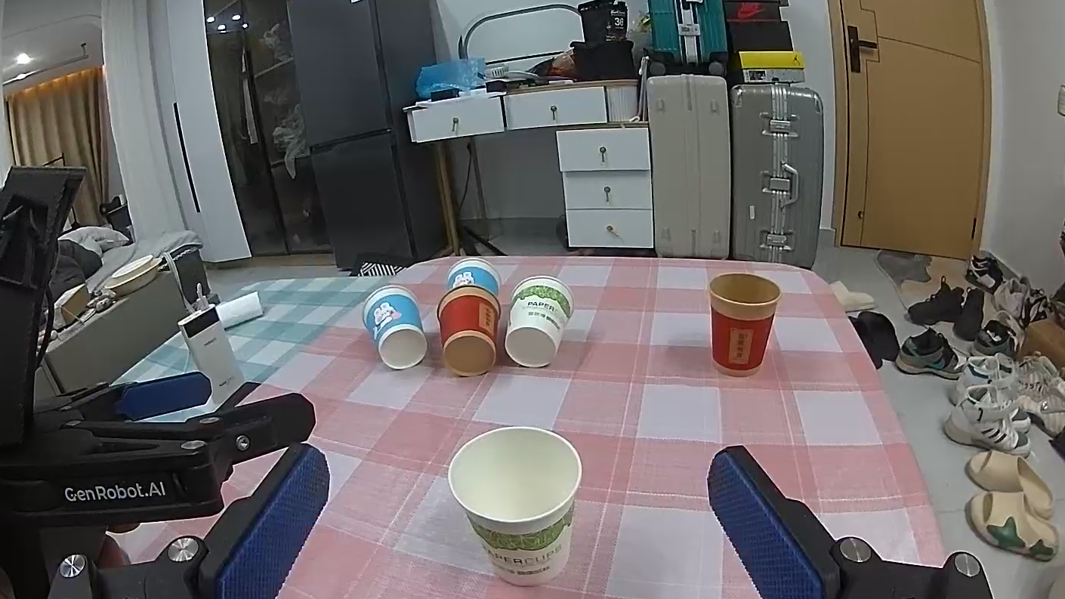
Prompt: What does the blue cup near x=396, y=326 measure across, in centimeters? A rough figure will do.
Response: 6 centimeters.

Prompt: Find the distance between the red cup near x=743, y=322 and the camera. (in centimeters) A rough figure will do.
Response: 40 centimeters.

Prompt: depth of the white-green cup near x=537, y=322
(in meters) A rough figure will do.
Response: 0.48 meters.

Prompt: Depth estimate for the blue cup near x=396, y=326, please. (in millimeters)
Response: 503 millimeters.

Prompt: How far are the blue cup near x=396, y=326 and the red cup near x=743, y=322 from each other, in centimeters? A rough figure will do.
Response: 36 centimeters.

